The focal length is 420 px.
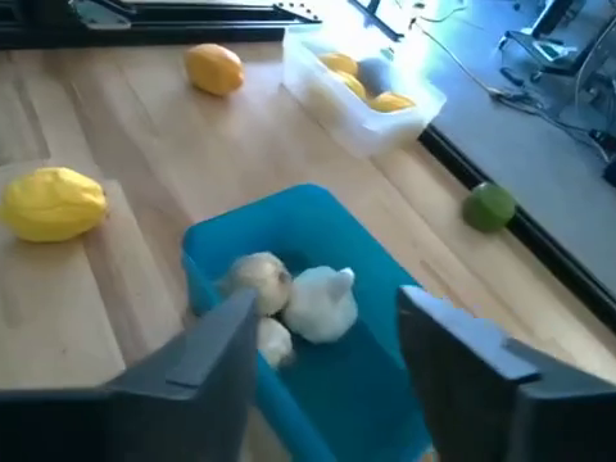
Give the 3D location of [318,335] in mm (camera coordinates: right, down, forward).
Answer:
(7, 73, 289)

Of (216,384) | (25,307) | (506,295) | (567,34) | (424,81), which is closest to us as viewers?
(216,384)

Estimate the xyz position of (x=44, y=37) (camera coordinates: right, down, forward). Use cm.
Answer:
(-28.9, -21.2, 44.3)

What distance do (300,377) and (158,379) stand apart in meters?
0.243

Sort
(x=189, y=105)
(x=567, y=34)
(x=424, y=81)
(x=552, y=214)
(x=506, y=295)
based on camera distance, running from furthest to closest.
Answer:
(x=567, y=34) > (x=552, y=214) > (x=424, y=81) > (x=189, y=105) > (x=506, y=295)

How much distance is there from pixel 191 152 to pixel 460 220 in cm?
29.0

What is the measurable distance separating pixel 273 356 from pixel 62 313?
5.72 inches

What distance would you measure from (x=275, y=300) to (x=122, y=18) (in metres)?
0.415

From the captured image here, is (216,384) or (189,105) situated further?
(189,105)

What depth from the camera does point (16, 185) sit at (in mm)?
277

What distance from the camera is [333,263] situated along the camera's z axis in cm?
34.0

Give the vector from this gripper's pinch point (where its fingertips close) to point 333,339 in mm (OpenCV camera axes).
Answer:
(10, 58, 185)

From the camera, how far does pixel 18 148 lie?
0.352 metres

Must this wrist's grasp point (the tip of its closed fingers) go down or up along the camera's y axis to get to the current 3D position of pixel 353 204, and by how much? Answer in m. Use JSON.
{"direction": "up", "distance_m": 0.045}

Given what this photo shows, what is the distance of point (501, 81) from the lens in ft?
9.821

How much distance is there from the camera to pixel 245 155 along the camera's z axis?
42.7cm

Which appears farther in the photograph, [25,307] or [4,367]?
[25,307]

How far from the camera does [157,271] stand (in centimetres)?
31.2

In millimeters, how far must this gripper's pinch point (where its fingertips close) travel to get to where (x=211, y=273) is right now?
209

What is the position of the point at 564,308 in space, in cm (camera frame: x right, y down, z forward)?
(24.9, 7.5, 40.8)

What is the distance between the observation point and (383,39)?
295.0 centimetres

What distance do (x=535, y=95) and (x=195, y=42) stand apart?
3.082m

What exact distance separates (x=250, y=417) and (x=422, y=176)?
0.336 m

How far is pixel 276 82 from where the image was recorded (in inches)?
21.14

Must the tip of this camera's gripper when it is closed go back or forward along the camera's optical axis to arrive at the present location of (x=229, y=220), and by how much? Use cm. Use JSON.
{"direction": "forward", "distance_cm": 17.5}

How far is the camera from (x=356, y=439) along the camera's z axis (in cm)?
27.2

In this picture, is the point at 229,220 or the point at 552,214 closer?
the point at 229,220
